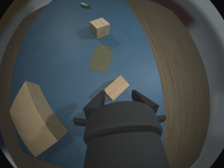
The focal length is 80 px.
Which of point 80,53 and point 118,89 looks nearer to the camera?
point 118,89

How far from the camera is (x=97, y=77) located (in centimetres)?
20.9

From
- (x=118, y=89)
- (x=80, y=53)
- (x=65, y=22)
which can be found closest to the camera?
(x=118, y=89)

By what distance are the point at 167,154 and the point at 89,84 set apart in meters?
2.265

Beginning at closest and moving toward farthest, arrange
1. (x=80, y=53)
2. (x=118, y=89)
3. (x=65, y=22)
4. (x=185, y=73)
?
(x=118, y=89)
(x=80, y=53)
(x=65, y=22)
(x=185, y=73)

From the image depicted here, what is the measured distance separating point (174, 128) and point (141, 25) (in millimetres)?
2522

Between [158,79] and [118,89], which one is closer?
[118,89]

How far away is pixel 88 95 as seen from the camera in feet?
0.648

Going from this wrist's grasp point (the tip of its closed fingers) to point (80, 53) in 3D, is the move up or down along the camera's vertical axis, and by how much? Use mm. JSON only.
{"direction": "up", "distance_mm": 108}

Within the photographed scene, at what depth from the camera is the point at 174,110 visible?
3.972ft

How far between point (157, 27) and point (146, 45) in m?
2.307

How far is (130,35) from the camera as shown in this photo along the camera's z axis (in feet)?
0.826

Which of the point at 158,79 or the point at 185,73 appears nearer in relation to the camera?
the point at 158,79

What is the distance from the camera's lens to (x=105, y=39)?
0.772 ft

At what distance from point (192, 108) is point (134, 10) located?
10.832ft

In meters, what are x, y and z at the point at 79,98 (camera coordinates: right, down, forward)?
(-0.086, 0.038, 0.193)

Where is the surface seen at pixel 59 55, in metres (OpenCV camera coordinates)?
(-0.171, -0.092, 0.207)

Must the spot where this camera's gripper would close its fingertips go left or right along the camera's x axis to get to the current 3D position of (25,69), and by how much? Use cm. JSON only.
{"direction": "left", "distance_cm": 36.2}

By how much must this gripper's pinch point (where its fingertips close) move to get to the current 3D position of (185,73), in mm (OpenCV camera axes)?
(1868, -284, 1293)

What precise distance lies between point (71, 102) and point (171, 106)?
1.687 metres

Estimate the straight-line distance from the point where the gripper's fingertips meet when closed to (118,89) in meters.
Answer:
0.033

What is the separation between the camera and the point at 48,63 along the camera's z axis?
0.198 m

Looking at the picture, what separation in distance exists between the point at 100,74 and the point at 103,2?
1.493 ft

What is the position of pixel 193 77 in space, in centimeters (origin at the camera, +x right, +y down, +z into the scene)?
(242.1, -18.9, 148.4)

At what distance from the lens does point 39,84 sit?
183mm

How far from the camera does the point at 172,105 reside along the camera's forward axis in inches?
48.25

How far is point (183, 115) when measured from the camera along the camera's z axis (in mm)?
1222
